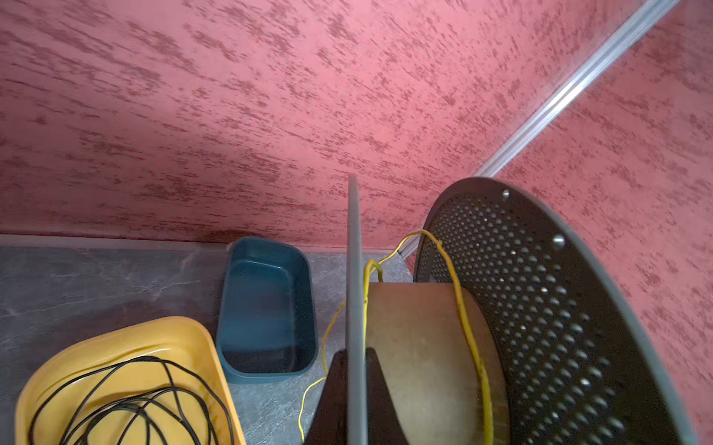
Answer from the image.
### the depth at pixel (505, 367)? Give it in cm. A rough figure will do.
The camera is 10 cm from pixel (505, 367).

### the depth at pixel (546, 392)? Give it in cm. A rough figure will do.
The camera is 8 cm from pixel (546, 392).

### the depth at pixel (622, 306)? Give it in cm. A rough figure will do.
The camera is 6 cm from pixel (622, 306).

